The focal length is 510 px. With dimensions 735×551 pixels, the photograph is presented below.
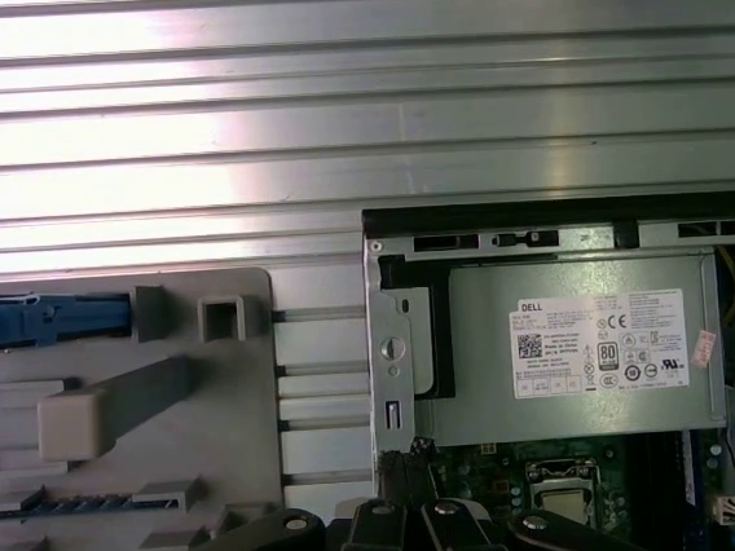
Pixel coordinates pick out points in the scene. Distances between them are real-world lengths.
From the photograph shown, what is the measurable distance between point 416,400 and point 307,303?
0.181 metres

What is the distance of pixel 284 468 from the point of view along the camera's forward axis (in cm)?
37.1

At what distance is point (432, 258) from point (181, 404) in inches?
9.64

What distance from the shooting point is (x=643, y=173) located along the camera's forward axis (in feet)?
1.249

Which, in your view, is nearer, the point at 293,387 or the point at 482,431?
the point at 482,431

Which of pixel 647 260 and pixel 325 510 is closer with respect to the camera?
pixel 647 260

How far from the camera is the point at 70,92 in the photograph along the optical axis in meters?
0.377

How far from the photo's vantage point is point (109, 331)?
30.9cm

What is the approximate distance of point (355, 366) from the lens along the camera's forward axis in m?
0.374

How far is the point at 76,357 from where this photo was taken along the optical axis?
364 mm

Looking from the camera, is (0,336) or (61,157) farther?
(61,157)

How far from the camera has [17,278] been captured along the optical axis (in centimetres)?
37.4

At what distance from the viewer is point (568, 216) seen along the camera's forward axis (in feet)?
0.686

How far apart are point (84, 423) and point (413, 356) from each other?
15.0cm

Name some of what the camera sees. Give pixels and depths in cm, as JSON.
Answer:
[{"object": "disk", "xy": [56, 320], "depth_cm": 25.3}]

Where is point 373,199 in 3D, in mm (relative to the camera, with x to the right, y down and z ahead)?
(4, -56, 378)

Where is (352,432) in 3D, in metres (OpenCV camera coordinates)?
(-0.011, 0.114, 0.373)

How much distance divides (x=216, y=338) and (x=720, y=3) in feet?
1.473
